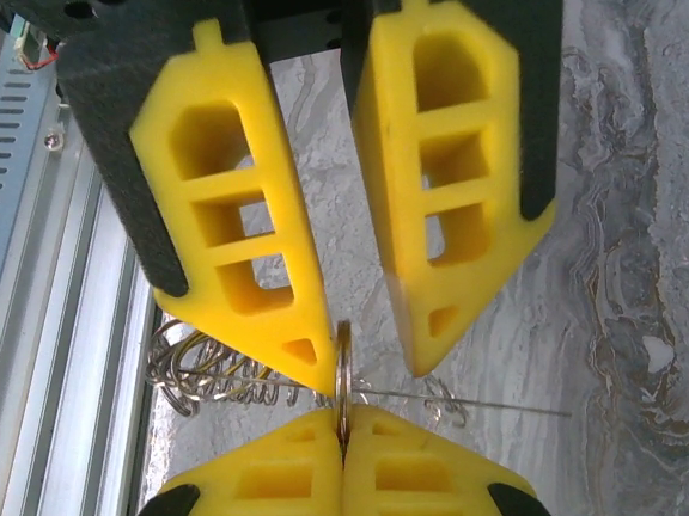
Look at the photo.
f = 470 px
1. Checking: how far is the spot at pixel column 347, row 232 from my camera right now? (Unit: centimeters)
29.1 cm from the camera.
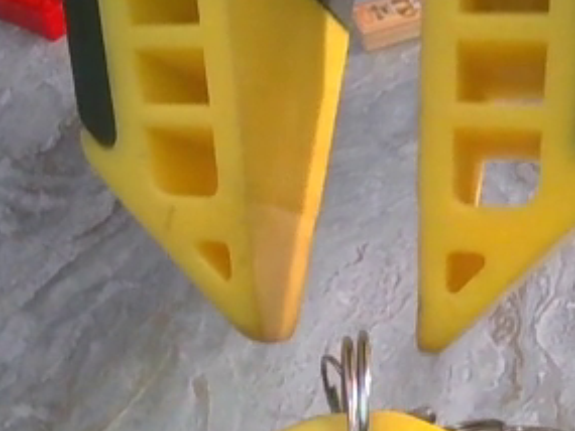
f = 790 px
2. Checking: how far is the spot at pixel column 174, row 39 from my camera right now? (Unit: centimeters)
10.6 cm from the camera.
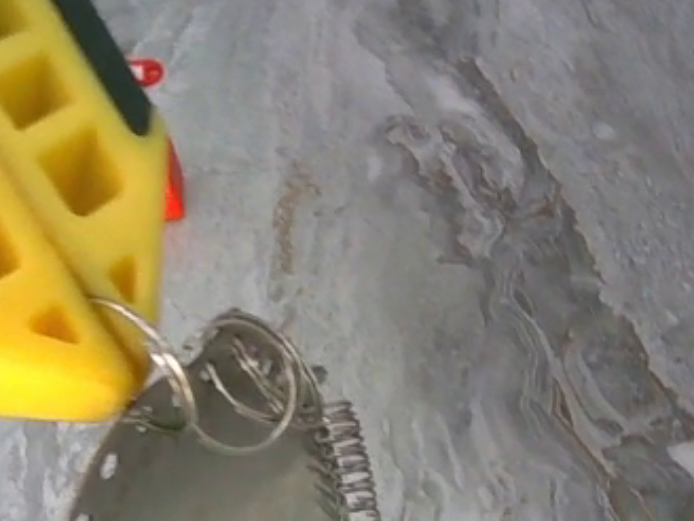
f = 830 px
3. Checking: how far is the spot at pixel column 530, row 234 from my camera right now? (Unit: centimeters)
37.6 cm from the camera.
